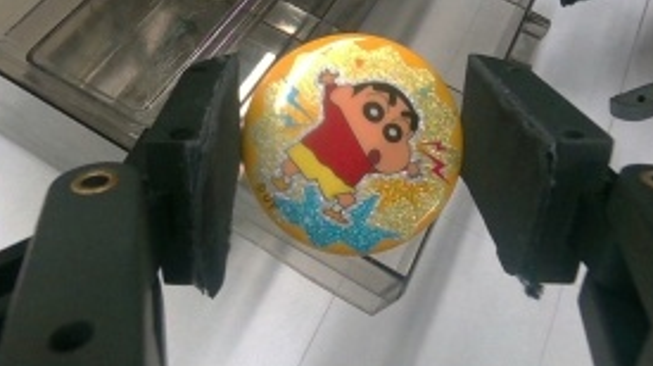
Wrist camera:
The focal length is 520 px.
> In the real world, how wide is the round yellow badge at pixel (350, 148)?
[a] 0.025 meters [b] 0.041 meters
b
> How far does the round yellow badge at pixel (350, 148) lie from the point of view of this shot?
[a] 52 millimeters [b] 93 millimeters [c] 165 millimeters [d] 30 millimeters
b
